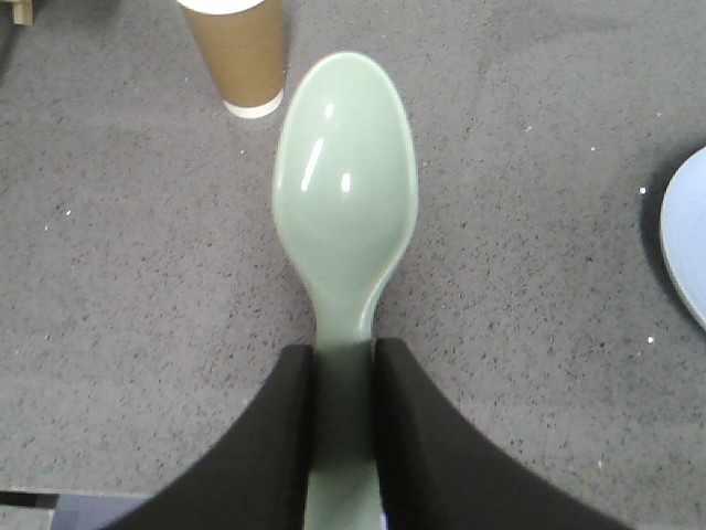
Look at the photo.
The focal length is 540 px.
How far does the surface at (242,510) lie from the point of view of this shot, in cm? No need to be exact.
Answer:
About 6 centimeters.
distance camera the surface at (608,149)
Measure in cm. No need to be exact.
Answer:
It's about 49 centimeters away.
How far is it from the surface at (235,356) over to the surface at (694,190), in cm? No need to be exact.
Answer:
It's about 38 centimeters.
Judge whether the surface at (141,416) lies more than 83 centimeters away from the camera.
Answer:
nope
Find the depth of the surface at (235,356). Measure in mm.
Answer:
The camera is 406 millimeters from the surface at (235,356).
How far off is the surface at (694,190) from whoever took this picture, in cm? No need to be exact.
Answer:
The depth is 43 centimeters.
